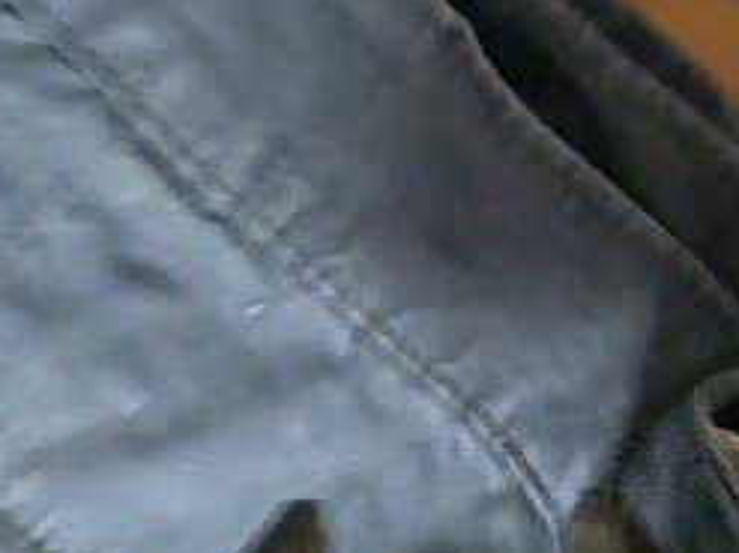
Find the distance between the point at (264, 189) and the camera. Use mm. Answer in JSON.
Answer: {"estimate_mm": 143}
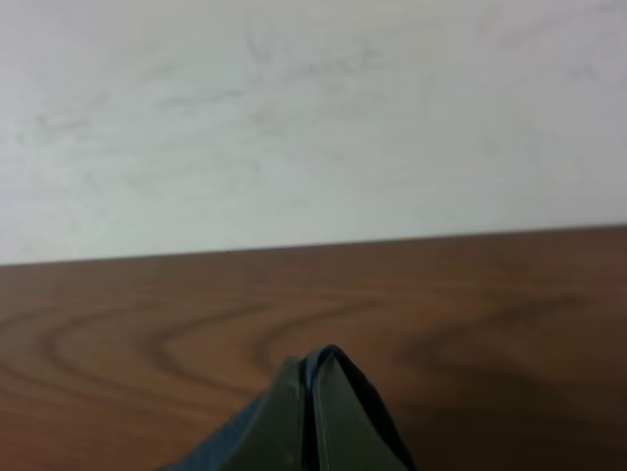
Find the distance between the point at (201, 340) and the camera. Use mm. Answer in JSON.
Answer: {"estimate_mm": 314}
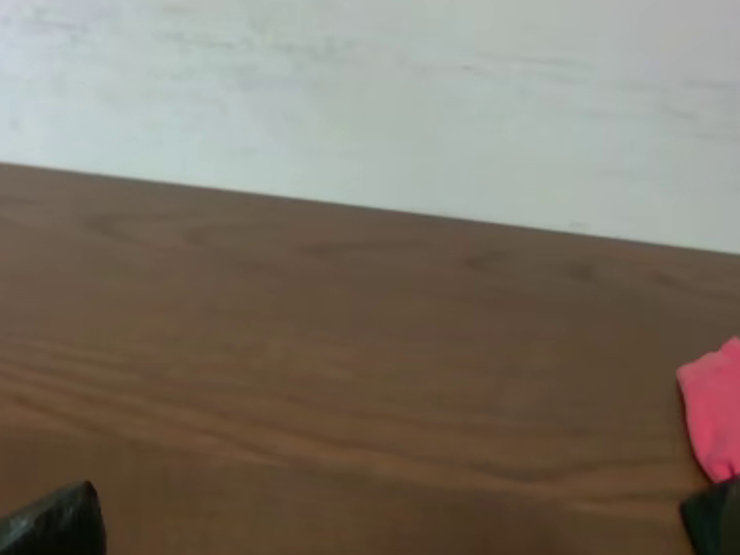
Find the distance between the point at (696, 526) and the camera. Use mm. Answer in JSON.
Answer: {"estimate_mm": 294}
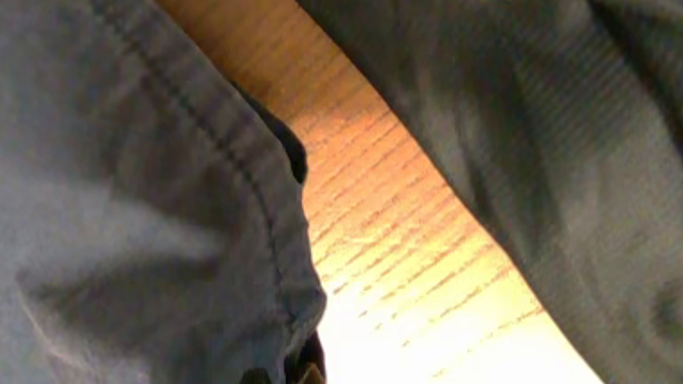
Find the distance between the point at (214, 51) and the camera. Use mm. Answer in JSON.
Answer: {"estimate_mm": 165}
